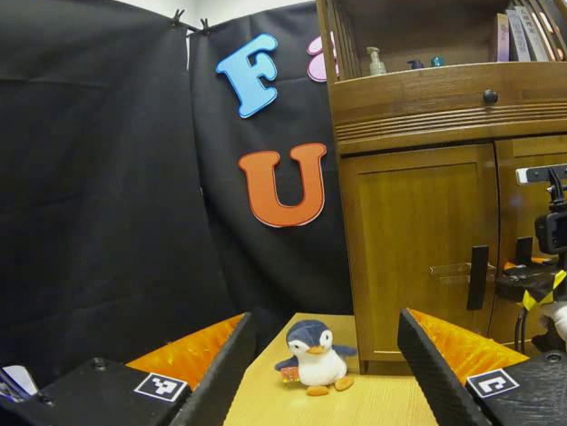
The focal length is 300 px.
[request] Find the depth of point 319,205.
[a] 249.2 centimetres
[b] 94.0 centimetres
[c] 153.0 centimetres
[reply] [b]
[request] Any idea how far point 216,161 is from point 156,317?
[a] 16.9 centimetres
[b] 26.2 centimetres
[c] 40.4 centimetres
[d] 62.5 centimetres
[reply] [d]
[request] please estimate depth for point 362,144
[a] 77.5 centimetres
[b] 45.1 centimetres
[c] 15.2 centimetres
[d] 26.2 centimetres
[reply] [b]
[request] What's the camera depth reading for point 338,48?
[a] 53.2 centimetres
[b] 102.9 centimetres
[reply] [a]
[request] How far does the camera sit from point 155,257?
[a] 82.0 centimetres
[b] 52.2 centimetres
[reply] [a]
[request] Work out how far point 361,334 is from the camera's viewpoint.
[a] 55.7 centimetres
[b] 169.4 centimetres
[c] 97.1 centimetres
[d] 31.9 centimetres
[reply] [a]
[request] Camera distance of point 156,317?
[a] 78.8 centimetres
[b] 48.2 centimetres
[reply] [a]
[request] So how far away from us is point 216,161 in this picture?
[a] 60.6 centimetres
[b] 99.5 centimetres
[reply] [b]
